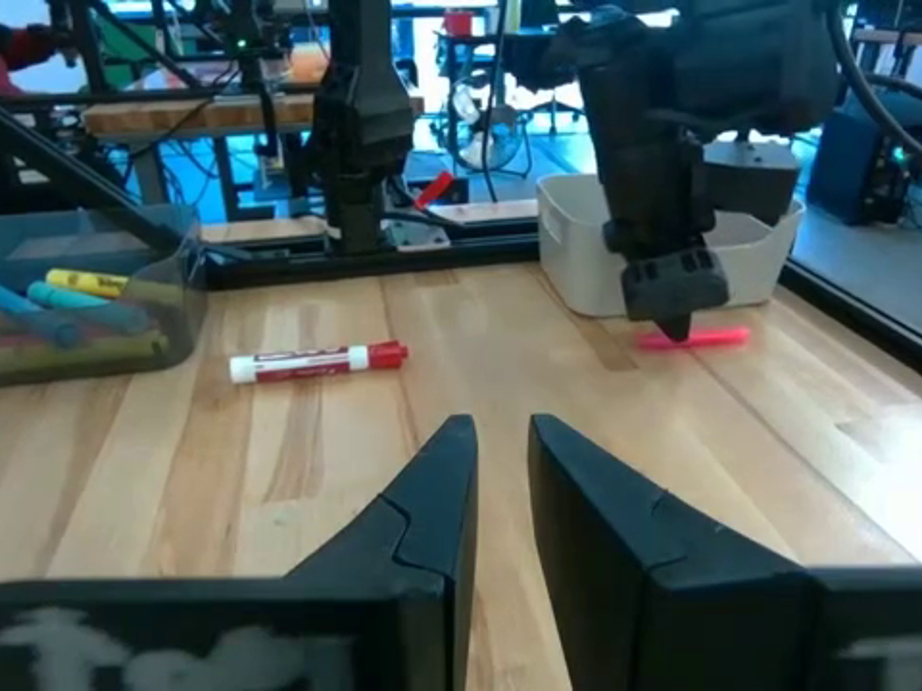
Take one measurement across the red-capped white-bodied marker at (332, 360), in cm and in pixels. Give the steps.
True span ≈ 11.9 cm
Endpoints: (232, 371), (407, 353)
Span in pixels = √((407 − 232)² + (371 − 353)²) = 176 px
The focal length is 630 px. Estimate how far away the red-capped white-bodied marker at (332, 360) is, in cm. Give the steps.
Distance from the camera = focal length × true span / span in pixels = 630 × 11.9 / 176 = 42.6 cm
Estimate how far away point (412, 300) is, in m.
0.540
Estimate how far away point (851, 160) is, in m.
2.988
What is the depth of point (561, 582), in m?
0.087
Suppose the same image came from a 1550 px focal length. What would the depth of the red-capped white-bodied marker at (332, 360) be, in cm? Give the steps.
Distance from the camera = focal length × true span / span in pixels = 1550 × 11.9 / 176 = 104.8 cm
